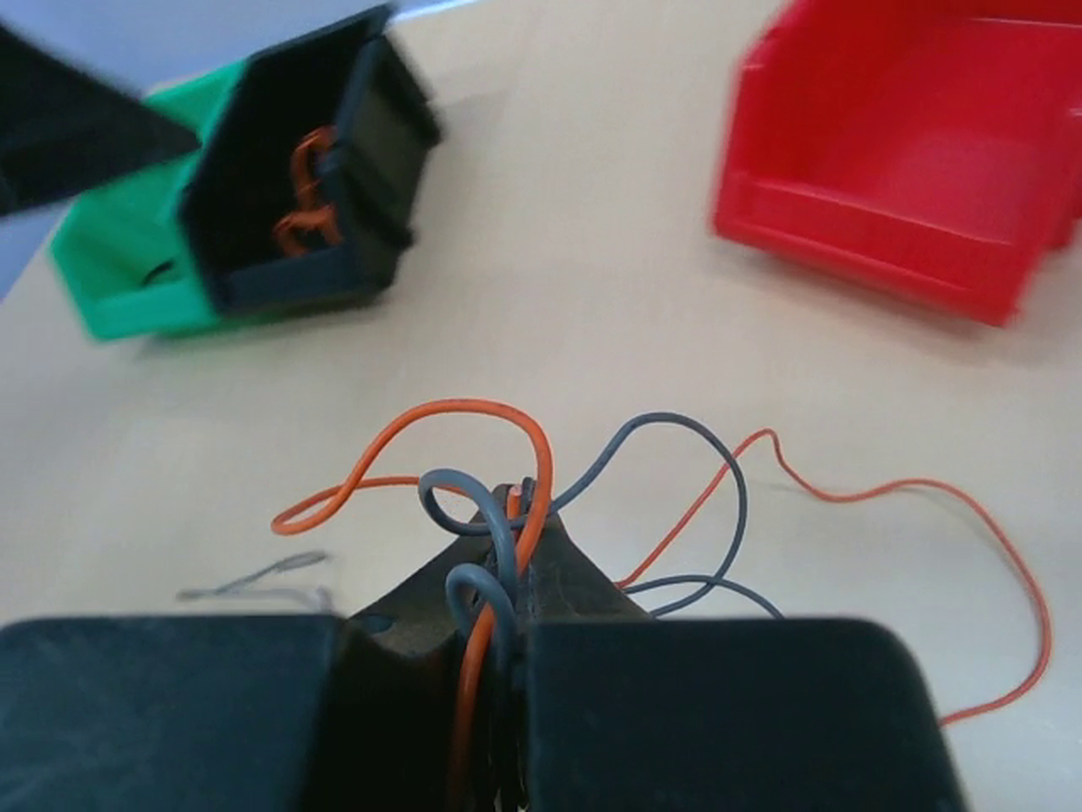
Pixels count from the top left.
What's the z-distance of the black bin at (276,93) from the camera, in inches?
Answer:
The distance from the camera to the black bin at (276,93) is 17.6 inches.
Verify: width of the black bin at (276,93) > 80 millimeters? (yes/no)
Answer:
yes
